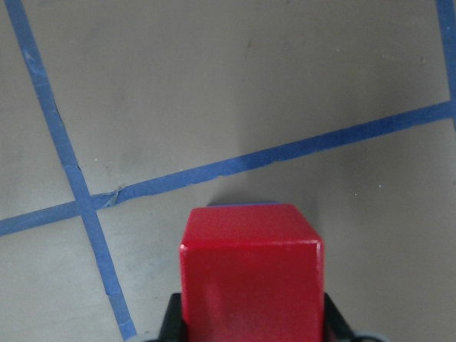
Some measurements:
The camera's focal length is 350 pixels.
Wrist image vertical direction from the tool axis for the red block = up
